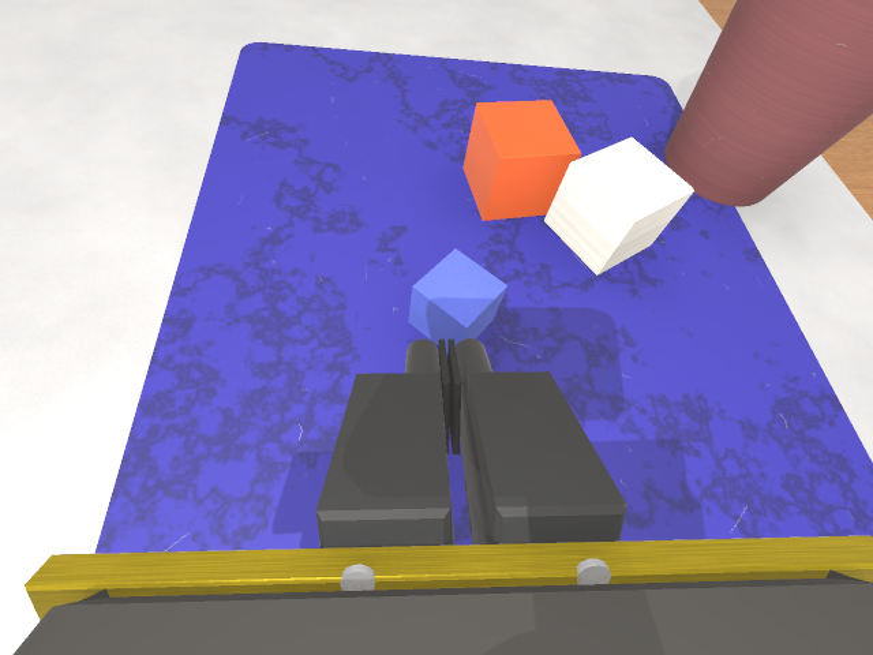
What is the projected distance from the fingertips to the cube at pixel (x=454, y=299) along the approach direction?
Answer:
1.3 centimetres
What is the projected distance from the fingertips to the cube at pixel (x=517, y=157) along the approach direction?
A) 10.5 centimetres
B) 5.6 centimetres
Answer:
B)
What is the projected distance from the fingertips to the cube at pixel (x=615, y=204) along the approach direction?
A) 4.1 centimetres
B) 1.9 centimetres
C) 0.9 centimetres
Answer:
A)
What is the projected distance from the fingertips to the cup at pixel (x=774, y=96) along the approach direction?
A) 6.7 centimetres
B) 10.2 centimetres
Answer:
A)
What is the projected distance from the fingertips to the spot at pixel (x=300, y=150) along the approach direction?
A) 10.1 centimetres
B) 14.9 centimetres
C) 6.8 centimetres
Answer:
A)
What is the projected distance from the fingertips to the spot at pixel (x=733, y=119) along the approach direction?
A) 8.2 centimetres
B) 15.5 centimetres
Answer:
A)
